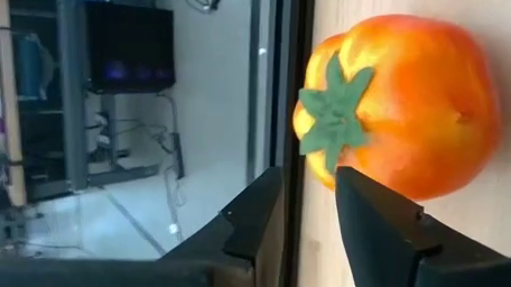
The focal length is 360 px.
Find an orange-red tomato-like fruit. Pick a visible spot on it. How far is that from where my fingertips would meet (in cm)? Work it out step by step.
Where the fingertips would meet: pixel (315, 185), depth ≈ 11.0 cm
Orange-red tomato-like fruit: pixel (402, 101), depth ≈ 11.7 cm
Ahead = object depth - fingertip depth = 11.7 - 11.0 = 0.7 cm
Right of the fingertips ≈ 2.9 cm
Down from the fingertips ≈ -2.6 cm
Total distance = √(ahead² + right² + down²) = √(0.7² + 2.9² + (-2.6)²) = 4.0 cm
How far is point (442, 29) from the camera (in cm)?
12.6
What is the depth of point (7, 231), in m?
4.65
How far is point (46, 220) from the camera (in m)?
4.88
